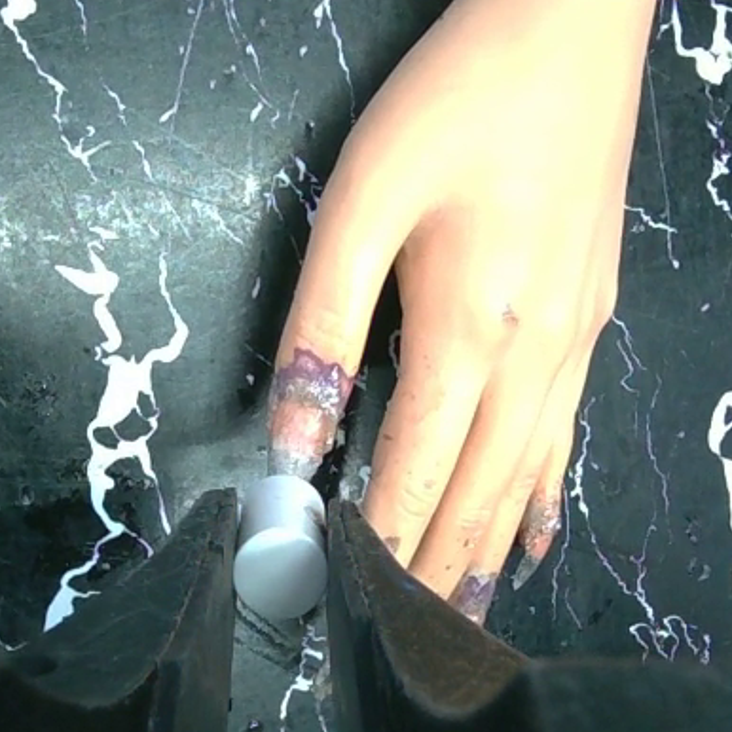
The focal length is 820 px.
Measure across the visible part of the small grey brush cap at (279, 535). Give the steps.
Actual span: about 2.7 cm
Endpoints: (279, 475), (279, 622)
Span in pixels = 622 - 475 = 147 px
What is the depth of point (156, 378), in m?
0.19
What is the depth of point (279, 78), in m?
0.20
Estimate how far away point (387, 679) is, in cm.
7.0
